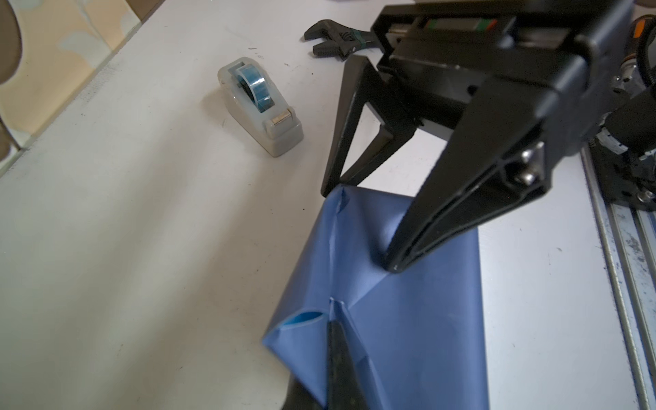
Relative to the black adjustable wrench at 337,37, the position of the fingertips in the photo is lower.
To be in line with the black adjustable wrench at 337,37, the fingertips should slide 2.2 cm right.
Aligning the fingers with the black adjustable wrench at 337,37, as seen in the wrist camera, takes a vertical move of 14.9 cm up.
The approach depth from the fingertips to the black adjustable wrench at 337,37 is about 38.2 cm.
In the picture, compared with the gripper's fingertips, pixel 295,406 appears lower.
